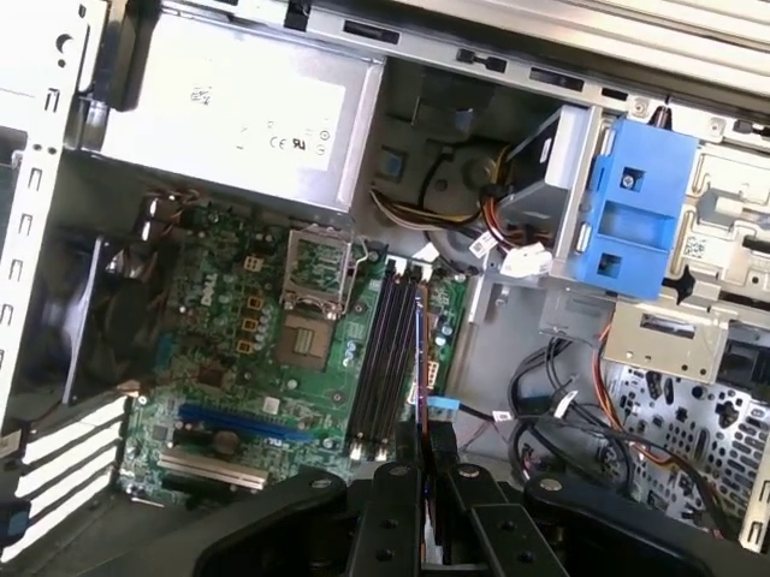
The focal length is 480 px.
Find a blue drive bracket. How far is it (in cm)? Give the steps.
Pixel: (638, 186)
Edges: (611, 290), (653, 127)
Size in pixels = √((653 − 611)² + (290 − 127)²) = 168 px
Actual size ≈ 8.1 cm
Depth = focal length × actual size ÷ size in pixels = 480 × 8.1 ÷ 168 = 23.1 cm
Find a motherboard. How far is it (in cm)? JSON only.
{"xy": [271, 321], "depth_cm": 38.3}
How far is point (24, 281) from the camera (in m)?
0.23
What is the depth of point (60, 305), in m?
0.24
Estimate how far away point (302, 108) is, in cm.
23.6
